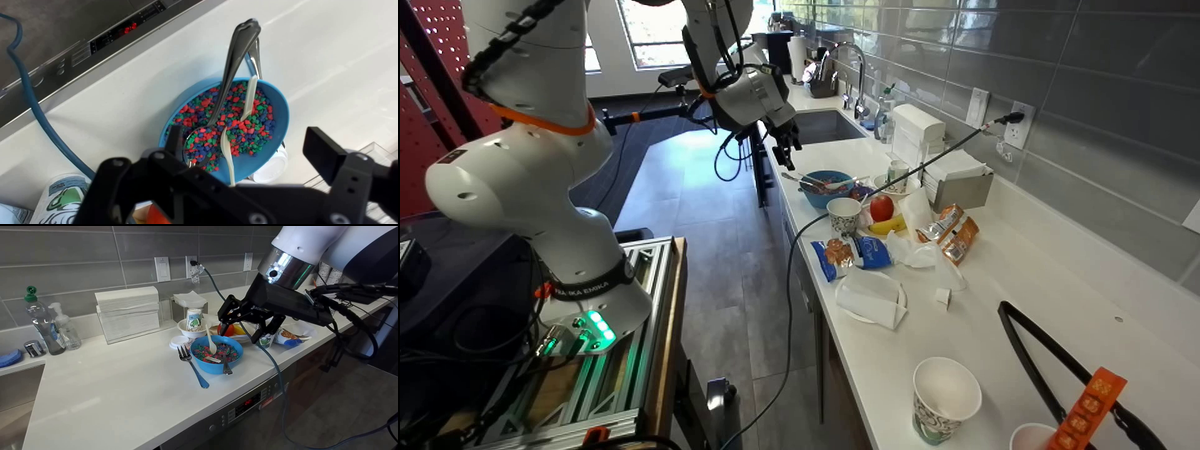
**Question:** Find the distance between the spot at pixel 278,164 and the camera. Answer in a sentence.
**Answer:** Along the camera's viewing axis, the spot at pixel 278,164 is 42.0 cm out.

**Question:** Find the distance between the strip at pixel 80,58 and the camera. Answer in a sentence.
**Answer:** Along the camera's viewing axis, the strip at pixel 80,58 is 31.7 cm out.

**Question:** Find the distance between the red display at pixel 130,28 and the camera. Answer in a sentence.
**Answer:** Along the camera's viewing axis, the red display at pixel 130,28 is 31.7 cm out.

